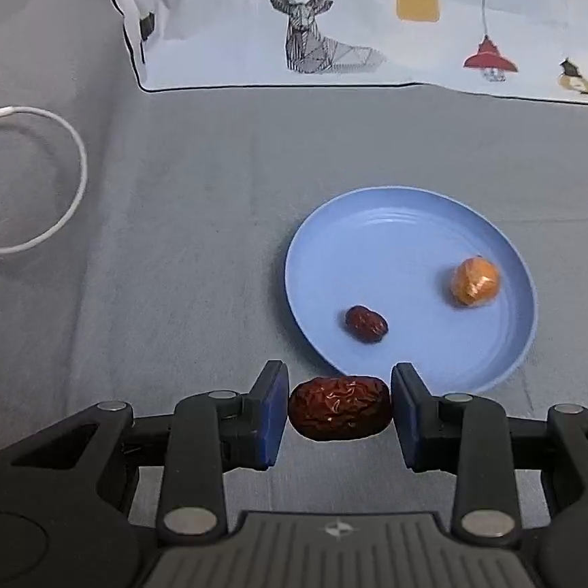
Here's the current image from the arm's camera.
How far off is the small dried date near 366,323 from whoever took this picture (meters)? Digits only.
0.357

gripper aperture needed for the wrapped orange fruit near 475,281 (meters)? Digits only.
0.042

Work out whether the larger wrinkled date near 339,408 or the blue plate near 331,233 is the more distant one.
blue plate

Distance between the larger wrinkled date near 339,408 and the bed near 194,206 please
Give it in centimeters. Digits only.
33.1

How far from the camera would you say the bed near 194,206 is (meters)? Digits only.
0.429

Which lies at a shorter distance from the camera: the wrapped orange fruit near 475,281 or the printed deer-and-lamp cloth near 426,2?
wrapped orange fruit

